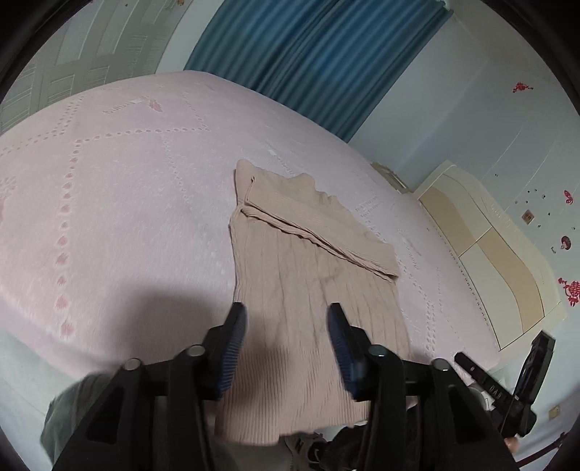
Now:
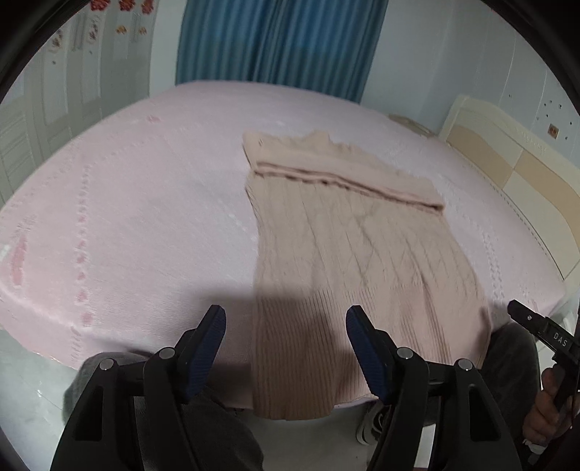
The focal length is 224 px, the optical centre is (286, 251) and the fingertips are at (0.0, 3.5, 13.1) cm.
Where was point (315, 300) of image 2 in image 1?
[276, 352]
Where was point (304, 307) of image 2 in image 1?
[266, 357]
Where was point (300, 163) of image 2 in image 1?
[283, 212]
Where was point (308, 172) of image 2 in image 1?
[288, 223]
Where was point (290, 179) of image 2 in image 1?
[271, 226]
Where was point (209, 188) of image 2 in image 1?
[195, 215]
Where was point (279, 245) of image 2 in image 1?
[252, 298]
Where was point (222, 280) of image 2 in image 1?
[198, 321]
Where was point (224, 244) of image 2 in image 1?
[204, 285]
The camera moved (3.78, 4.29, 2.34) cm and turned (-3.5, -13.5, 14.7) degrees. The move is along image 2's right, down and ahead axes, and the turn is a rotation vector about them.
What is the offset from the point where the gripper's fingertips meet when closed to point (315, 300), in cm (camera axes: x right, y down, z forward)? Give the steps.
Same point in image 1: (276, 352)
Lens distortion: small
With the camera's turn undone = (276, 352) rotated by (3.5, 13.5, -14.7) degrees = (353, 331)
Shift in x = 353 − 315 = 38 px
Pixels from centre = 353 − 286 = 67 px
Depth = (focal length × move right − pixels from centre × move ahead) ÷ shift = (224 × 3.78 − 67 × 2.34) ÷ 38 = (846.72 − 156.78) ÷ 38 = 689.94 ÷ 38 = 18.2 cm
Right of the camera = (x − centre x) × depth ÷ focal length = (315 − 286) × 18.2 ÷ 224 = 2.4 cm
Down from the camera = (y − centre y) × depth ÷ focal length = (300 − 251) × 18.2 ÷ 224 = 4.0 cm
Offset = (right, down, depth) − fingertips = (2.4, 4.0, 18.2) − (0.0, 3.5, 13.1) = (2.4, 0.5, 5.1) cm
Between the fingers? no
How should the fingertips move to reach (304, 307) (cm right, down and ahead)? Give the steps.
Same point in image 1: (266, 357)
Lens distortion: small
With the camera's turn undone = (266, 357) rotated by (3.5, 13.5, -14.7) degrees = (344, 338)
Shift in x = 344 − 304 = 40 px
Pixels from centre = 344 − 286 = 58 px
Depth = (focal length × move right − pixels from centre × move ahead) ÷ shift = (224 × 3.78 − 58 × 2.34) ÷ 40 = (846.72 − 135.72) ÷ 40 = 711 ÷ 40 = 17.8 cm
Right of the camera = (x − centre x) × depth ÷ focal length = (304 − 286) × 17.8 ÷ 224 = 1.4 cm
Down from the camera = (y − centre y) × depth ÷ focal length = (307 − 251) × 17.8 ÷ 224 = 4.5 cm
Offset = (right, down, depth) − fingertips = (1.4, 4.5, 17.8) − (0.0, 3.5, 13.1) = (1.4, 1.0, 4.7) cm
Between the fingers? no
